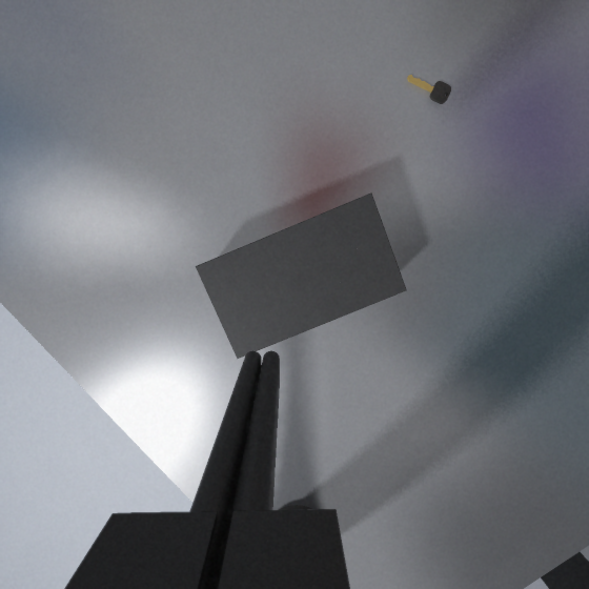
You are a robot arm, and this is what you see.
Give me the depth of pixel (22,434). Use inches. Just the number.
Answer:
53.3
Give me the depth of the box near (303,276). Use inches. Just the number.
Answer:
11.1
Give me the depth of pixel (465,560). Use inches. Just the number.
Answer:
15.6
